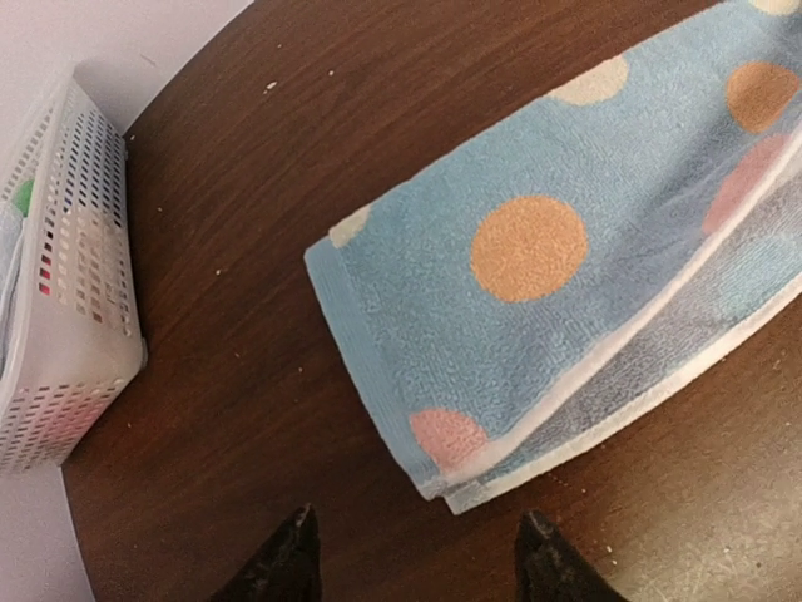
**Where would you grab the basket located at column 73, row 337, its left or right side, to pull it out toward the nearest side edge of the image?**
left

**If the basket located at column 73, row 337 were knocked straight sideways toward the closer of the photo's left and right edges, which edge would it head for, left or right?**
left

